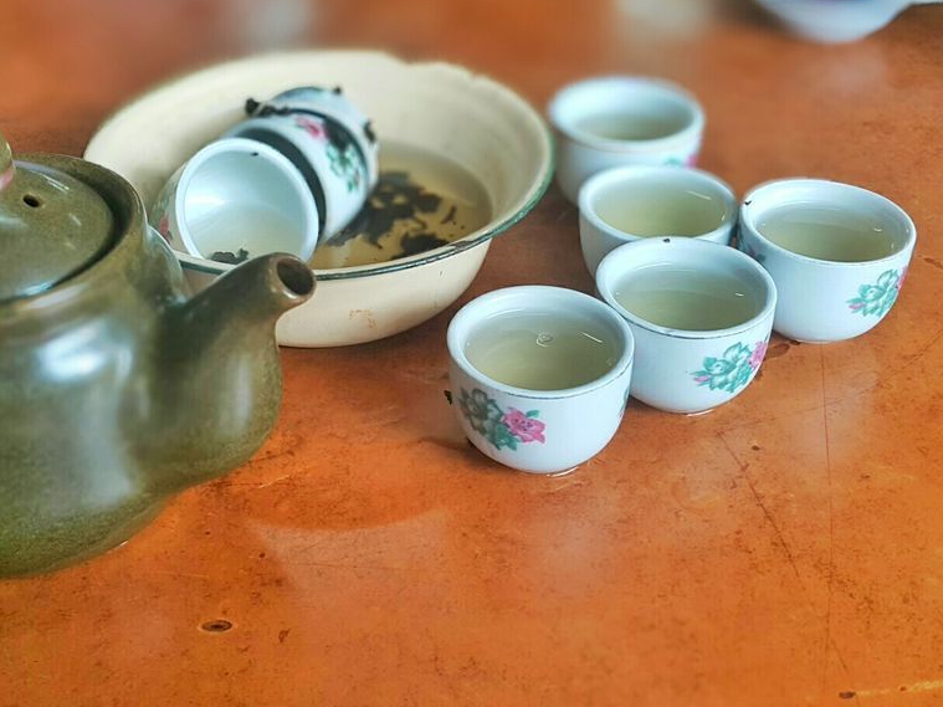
The object referred to as the white ceramic bowl at x=401, y=124 is roughly 174 mm long.
To grasp the white tea cup at x=539, y=377, the gripper must open about 63 mm.
In camera coordinates, the white ceramic bowl at x=401, y=124 has a depth of 687 mm.
Weighing the green teapot against the white tea cup at x=539, y=377 for camera distance, the nearer is the green teapot.
